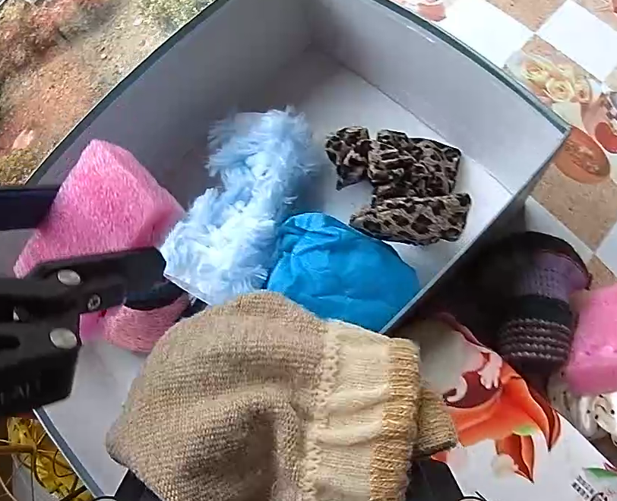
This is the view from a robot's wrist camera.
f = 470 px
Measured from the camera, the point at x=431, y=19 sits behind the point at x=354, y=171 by 71 mm.
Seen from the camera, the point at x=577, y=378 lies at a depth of 206 mm.
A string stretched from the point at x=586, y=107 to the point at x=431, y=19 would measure 136 mm.
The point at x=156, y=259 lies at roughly 162 mm from the camera.
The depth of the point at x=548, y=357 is 203 mm.
